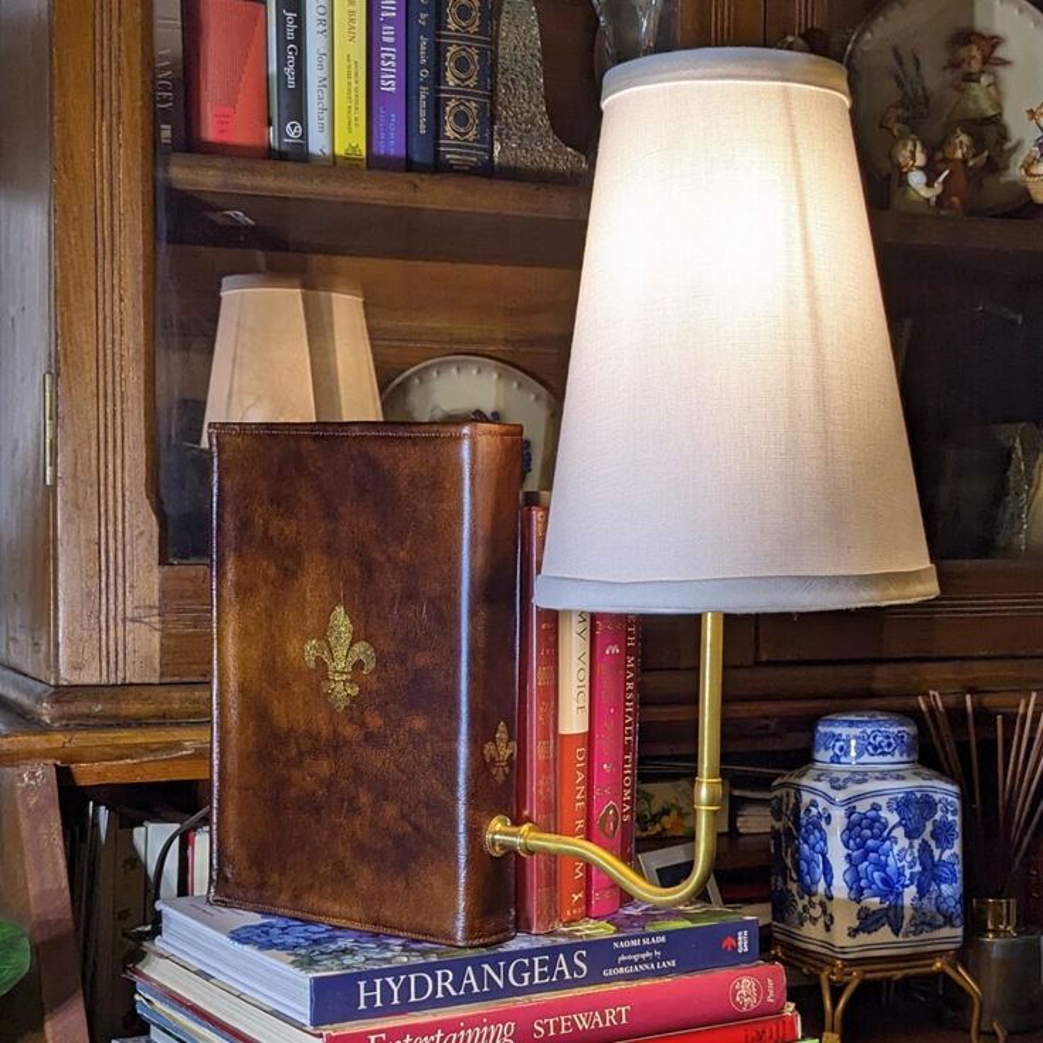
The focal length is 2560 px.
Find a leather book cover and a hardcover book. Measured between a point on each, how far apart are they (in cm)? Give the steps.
Leather book cover: at (367, 673), depth ≈ 127.1 cm
Hardcover book: at (442, 974), depth ≈ 122.2 cm
Difference in the image plane ≈ 14.6 cm
Depth difference = 127.1 - 122.2 = 4.9 cm
Total distance = √(difference in the image plane² + depth difference²) = √(14.6² + 4.9²) = 15.4 cm
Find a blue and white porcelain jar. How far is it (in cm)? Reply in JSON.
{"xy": [867, 846], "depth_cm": 143.5}
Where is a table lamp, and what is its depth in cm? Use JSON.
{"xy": [727, 381], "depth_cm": 117.6}
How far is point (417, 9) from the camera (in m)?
1.411
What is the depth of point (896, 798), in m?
1.435
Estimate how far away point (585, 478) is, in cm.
121.2
